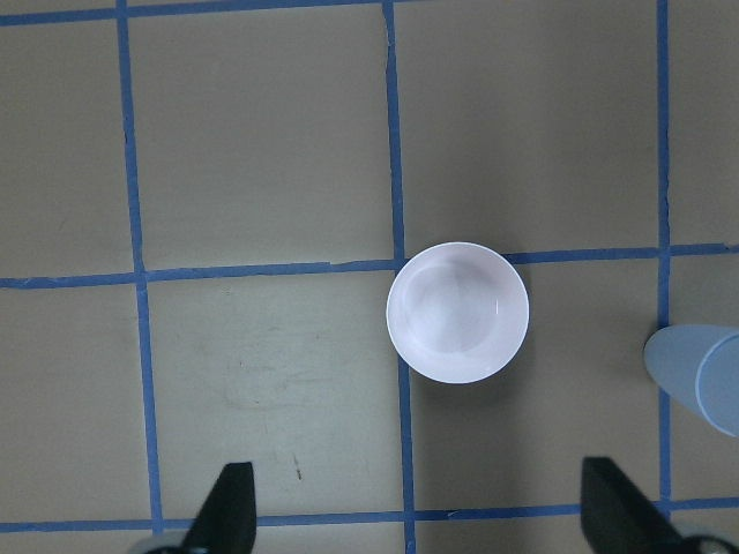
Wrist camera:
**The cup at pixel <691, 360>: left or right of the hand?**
right

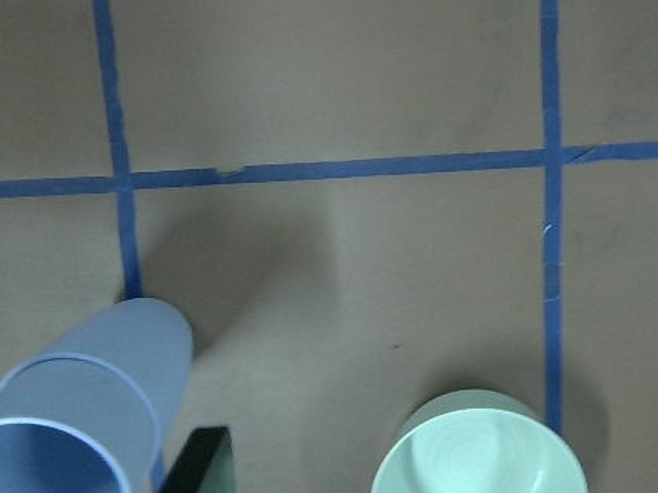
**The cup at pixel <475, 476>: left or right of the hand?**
right

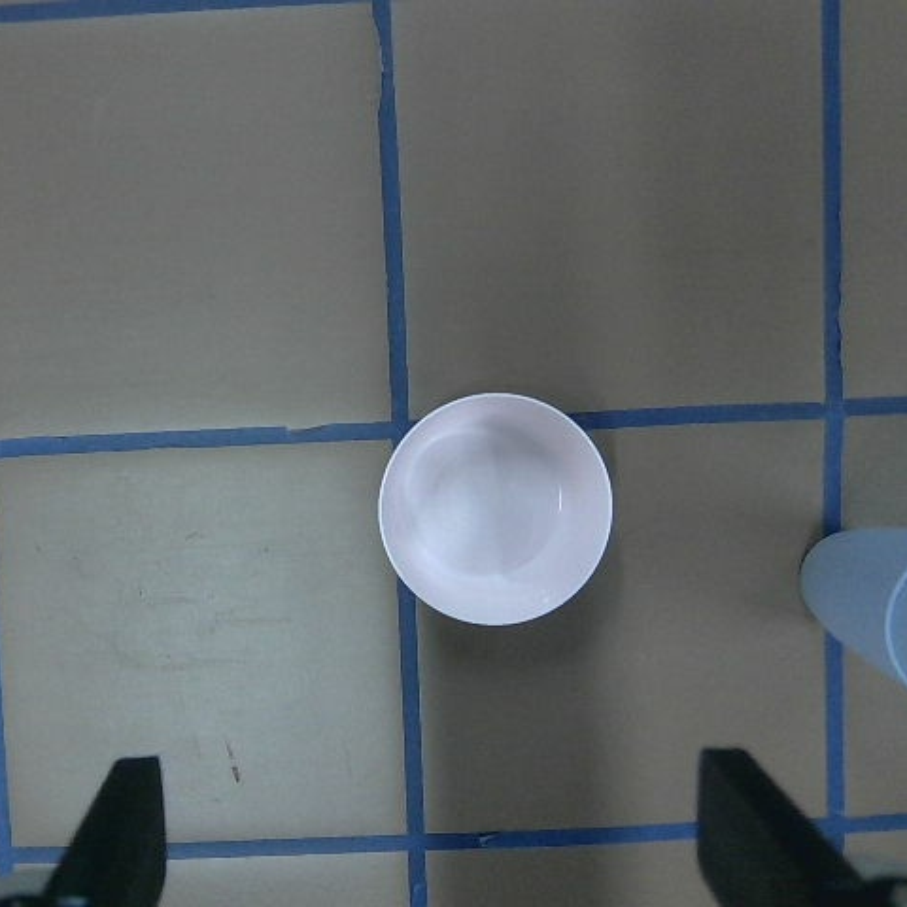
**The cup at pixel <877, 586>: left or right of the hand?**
right

